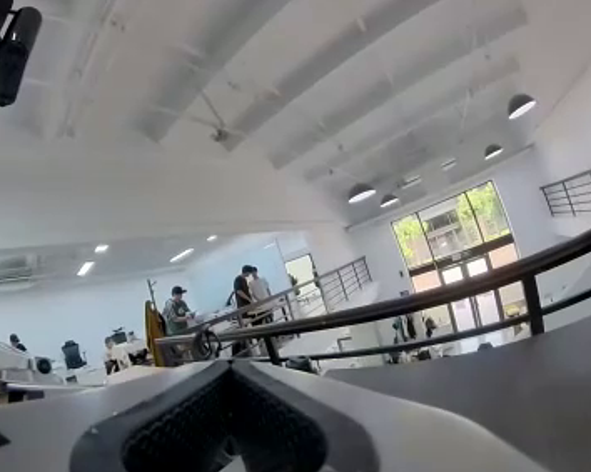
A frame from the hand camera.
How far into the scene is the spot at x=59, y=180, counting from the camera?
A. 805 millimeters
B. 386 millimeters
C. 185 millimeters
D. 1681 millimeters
D.
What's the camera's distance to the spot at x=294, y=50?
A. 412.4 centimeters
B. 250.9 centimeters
B.
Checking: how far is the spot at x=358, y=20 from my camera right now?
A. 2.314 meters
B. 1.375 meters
A.
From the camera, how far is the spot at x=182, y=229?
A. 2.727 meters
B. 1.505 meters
A.
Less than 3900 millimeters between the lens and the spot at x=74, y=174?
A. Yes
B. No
A.
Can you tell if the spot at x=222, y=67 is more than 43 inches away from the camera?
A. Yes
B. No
A.
